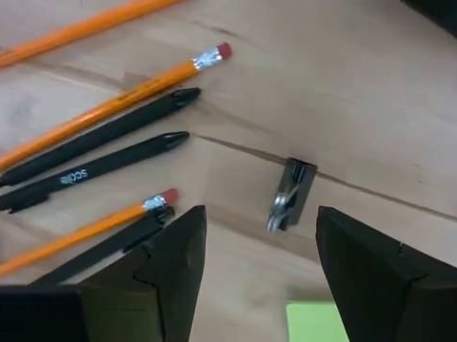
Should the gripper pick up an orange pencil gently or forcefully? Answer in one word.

Gently

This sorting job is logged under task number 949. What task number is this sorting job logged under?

Task number 949

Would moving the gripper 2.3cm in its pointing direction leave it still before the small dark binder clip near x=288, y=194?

yes

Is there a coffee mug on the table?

No, there isn't.

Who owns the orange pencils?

I can't tell from the photo who owns them.

